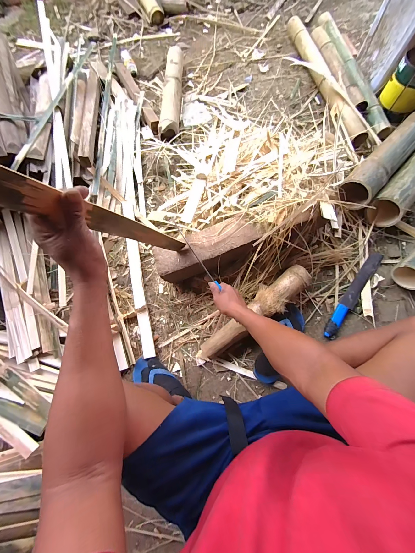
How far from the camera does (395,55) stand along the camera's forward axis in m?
1.024

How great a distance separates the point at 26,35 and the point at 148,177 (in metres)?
1.771

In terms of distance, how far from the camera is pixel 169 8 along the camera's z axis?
1.516 meters

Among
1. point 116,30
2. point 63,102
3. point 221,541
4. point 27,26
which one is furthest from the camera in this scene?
point 27,26

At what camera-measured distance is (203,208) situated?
0.814 m

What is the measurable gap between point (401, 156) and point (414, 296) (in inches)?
20.66

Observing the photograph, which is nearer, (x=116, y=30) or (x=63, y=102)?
(x=63, y=102)

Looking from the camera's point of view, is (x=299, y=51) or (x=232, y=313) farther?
(x=299, y=51)

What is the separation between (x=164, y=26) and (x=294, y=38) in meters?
0.867

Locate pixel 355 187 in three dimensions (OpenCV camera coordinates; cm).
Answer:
(51.4, -30.8, 78.7)

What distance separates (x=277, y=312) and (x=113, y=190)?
81.7 cm

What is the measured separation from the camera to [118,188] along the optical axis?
970mm

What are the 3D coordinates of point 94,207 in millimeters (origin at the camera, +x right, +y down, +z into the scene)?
(-163, -99, 327)

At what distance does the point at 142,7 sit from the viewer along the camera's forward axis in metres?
1.498

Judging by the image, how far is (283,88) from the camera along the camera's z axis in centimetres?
119.4

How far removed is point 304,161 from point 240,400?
796 millimetres

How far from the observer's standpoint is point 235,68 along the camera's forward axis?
128.1 cm

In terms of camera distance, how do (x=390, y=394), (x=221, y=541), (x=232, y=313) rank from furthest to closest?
(x=232, y=313), (x=390, y=394), (x=221, y=541)

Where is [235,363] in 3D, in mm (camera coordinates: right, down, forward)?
(94, 293, 761)

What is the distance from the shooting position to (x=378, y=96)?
1.115 meters

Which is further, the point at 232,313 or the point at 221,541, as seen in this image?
the point at 232,313

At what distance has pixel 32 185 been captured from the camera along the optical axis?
23.9 cm

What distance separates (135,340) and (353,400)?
0.681 meters
